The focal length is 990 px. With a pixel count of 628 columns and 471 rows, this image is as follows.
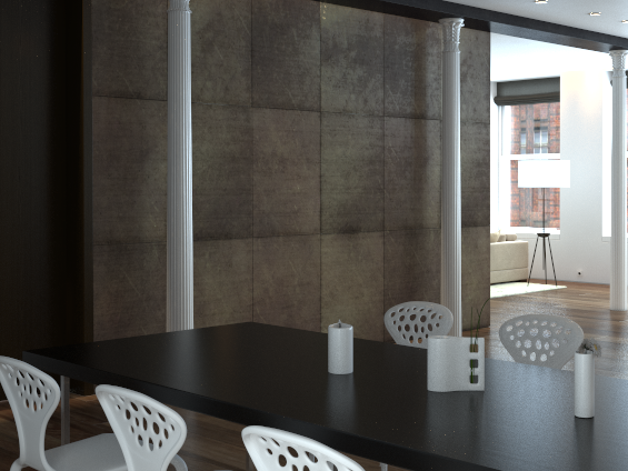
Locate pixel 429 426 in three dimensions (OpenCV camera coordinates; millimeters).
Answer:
(327, 538, 2795)

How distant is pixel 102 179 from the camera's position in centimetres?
671

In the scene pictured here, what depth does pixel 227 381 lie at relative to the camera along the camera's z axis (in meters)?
3.45

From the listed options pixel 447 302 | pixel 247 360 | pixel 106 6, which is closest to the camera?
pixel 247 360

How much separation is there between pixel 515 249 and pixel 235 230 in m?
7.14

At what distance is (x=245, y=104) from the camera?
7.51 m

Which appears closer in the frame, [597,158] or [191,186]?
[191,186]

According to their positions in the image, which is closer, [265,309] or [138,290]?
[138,290]

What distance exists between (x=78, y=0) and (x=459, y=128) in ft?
12.1

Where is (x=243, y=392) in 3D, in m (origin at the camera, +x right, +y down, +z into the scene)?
(-0.23, 0.51, 3.27)

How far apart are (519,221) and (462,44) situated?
626cm

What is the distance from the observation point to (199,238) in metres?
7.27

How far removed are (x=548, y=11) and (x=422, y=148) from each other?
67.6 inches

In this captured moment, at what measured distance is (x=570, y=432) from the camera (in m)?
2.70

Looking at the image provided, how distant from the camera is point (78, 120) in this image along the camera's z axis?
6636 mm

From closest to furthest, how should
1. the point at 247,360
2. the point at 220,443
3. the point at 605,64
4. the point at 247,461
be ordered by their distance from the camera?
the point at 247,360
the point at 247,461
the point at 220,443
the point at 605,64

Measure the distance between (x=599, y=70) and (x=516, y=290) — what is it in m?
3.42

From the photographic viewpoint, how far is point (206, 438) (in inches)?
219

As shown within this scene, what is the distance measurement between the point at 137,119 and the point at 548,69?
8083 millimetres

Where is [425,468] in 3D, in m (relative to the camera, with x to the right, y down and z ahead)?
(0.28, 0.59, 2.53)

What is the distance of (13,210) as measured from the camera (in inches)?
258

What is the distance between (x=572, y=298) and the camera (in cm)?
1204

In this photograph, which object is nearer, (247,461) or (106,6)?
(247,461)
